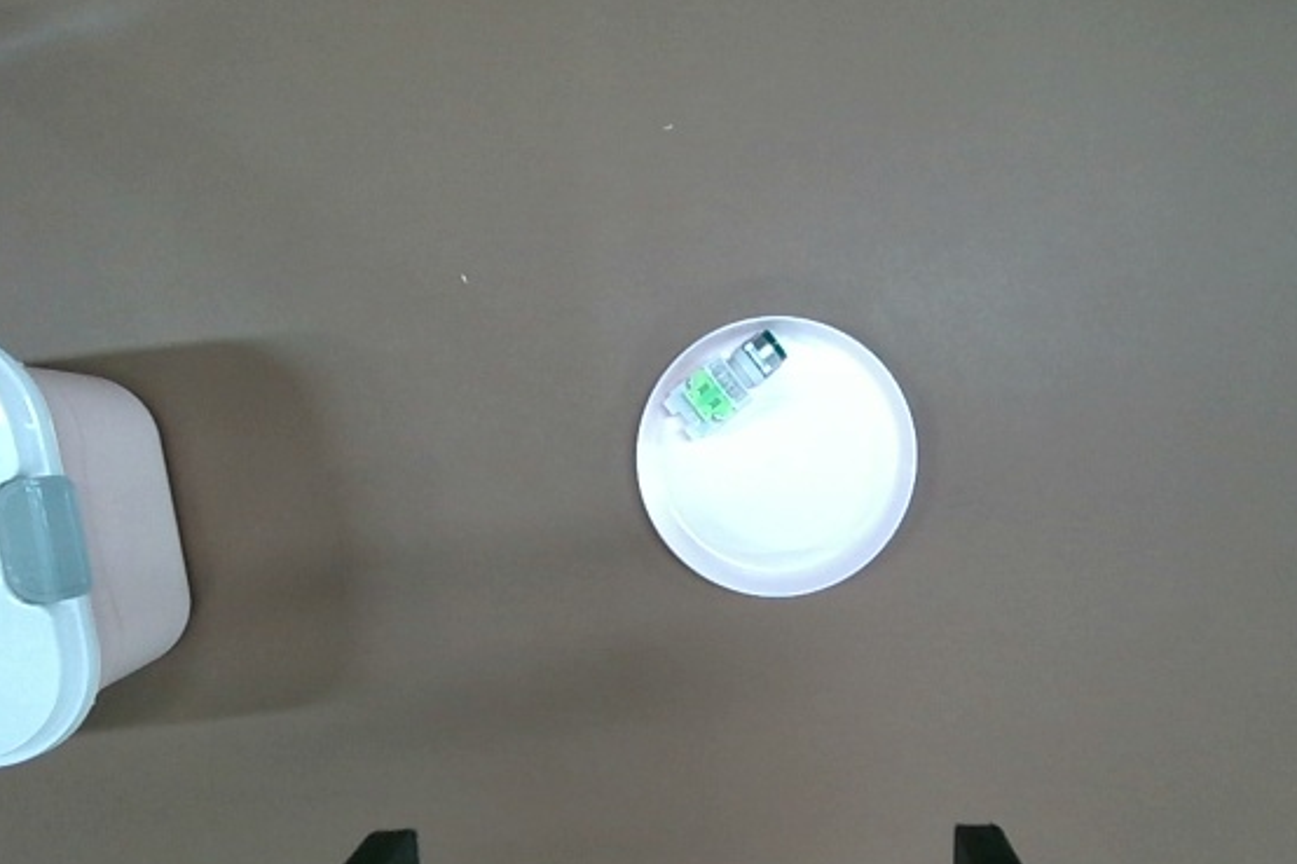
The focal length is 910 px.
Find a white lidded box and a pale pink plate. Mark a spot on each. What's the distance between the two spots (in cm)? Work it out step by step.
White lidded box: at (50, 677), depth ~ 47.7 cm
Pale pink plate: at (811, 513), depth ~ 61.6 cm
Gap in the image plane ~ 42.3 cm
Depth gap = 61.6 - 47.7 = 13.9 cm
Total distance = sqrt(gap in the image plane**2 + depth gap**2) = sqrt(42.3**2 + 13.9**2) = 44.5 cm
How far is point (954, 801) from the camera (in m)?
0.64
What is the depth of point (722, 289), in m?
0.60
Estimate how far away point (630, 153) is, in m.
0.59
